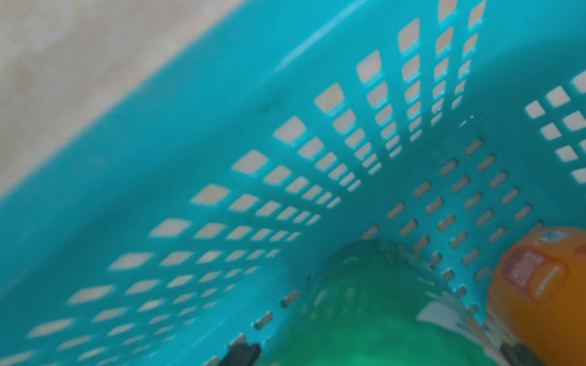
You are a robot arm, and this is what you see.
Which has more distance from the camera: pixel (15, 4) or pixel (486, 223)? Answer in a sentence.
Pixel (15, 4) is the farther one.
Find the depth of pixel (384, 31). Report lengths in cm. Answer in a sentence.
Its depth is about 5.9 cm.
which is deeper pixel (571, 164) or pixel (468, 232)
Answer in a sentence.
Pixel (468, 232) is more distant.
